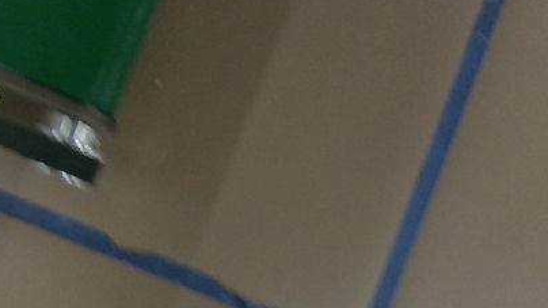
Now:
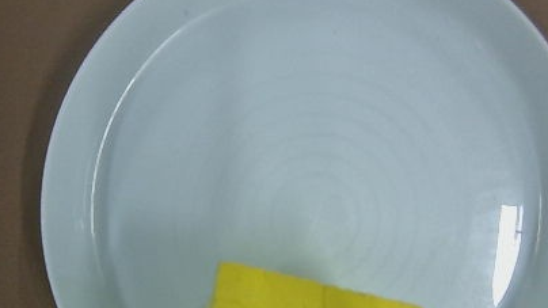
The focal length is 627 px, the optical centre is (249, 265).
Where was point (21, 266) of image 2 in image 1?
out of view
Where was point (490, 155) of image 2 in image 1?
out of view
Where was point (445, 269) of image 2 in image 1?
out of view
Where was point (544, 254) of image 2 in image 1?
out of view
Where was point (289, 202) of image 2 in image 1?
out of view
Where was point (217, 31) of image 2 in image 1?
out of view
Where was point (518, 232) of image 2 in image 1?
out of view
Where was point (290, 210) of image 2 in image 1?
out of view
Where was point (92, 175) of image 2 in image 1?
out of view
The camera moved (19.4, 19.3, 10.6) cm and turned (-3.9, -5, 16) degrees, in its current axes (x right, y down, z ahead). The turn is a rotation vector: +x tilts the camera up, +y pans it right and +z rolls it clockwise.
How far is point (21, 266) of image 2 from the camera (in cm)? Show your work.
Match in image 1: out of view, so can't triangulate
Depth ~ 22.9 cm
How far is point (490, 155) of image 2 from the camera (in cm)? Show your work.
Match in image 1: out of view, so can't triangulate
Depth ~ 22.2 cm
